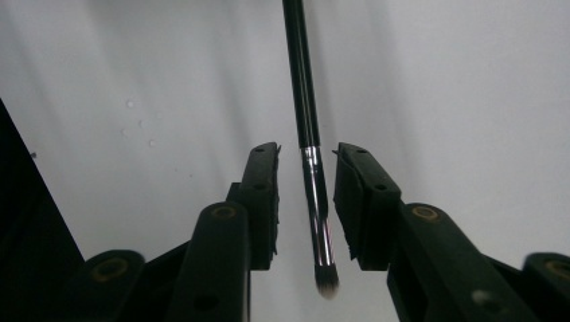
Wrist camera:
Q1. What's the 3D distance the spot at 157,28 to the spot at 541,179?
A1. 242 millimeters

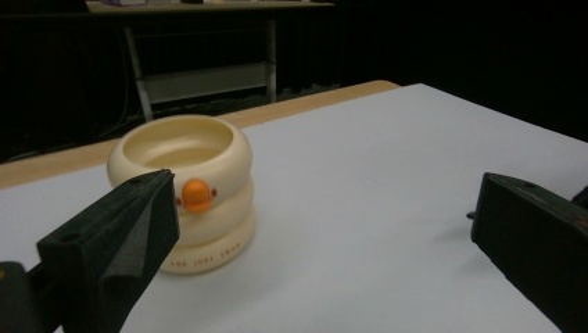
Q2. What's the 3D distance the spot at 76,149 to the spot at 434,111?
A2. 572 millimeters

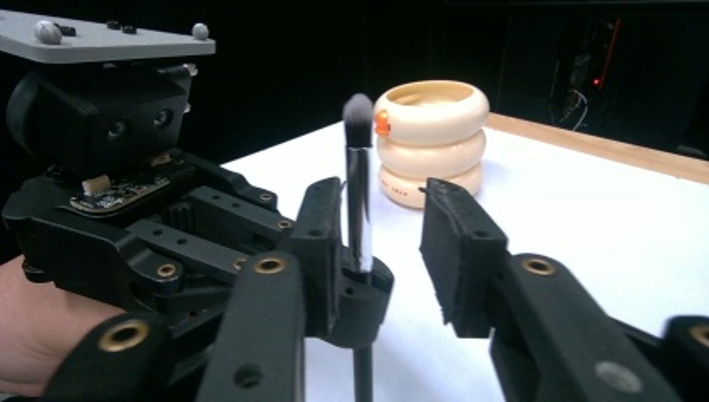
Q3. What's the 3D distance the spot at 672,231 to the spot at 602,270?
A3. 80 millimeters

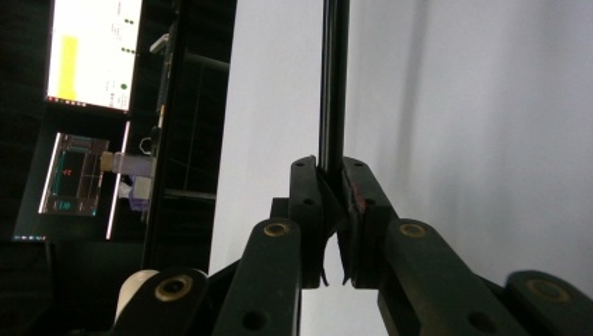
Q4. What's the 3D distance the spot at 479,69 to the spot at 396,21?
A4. 55 millimeters

